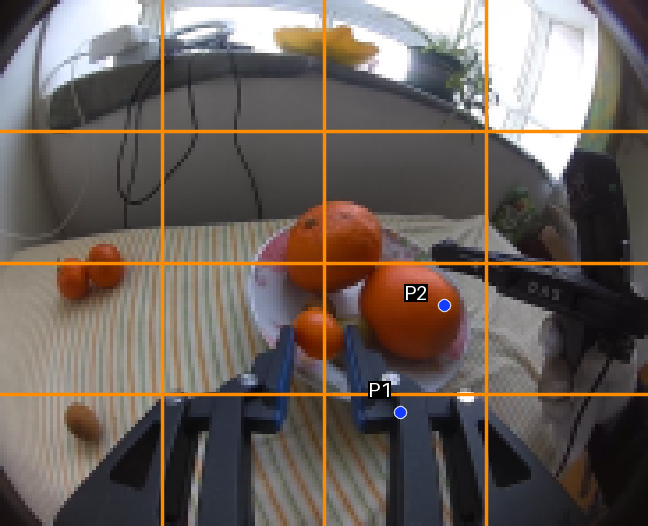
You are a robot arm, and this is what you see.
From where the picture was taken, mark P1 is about six centimetres away.
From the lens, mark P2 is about fourteen centimetres away.
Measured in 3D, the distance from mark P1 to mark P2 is nine centimetres.
